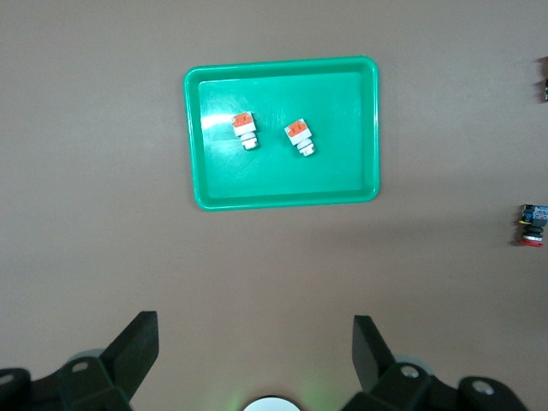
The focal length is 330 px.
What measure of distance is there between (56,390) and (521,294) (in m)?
0.81

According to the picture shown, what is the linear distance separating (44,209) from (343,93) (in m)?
0.60

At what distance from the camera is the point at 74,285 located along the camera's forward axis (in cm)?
65.7

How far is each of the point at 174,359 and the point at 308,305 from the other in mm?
303

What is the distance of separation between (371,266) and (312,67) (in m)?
0.39

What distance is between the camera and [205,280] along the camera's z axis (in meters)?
0.66

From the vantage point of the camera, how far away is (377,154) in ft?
1.95

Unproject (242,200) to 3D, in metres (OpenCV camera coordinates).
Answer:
(-0.063, -0.016, 0.622)

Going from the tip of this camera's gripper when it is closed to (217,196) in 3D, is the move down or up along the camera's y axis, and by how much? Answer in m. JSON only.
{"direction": "up", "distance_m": 0.086}

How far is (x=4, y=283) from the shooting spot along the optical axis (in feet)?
2.15

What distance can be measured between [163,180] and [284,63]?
30.3 cm

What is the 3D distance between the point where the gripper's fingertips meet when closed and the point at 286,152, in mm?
482

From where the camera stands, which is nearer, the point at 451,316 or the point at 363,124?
the point at 363,124

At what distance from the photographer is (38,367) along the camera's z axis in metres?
0.69

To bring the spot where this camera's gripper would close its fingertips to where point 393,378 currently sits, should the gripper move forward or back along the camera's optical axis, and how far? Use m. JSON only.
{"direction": "back", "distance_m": 0.062}

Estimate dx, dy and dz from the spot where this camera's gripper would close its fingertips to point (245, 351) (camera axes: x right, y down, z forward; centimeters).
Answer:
(-5.5, 23.3, 52.1)

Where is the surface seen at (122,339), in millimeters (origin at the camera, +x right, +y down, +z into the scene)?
(-58, 49, 124)

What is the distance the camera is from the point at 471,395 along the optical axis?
3.67 inches

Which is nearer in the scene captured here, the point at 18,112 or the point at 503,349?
the point at 18,112

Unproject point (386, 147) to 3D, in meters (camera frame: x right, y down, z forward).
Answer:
(0.204, -0.114, 0.616)

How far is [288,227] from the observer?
0.64 m

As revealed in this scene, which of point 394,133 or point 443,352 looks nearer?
point 394,133

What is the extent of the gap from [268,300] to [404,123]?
42.7 cm

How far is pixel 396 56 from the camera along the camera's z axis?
58.7 cm

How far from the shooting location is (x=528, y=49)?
0.59 m
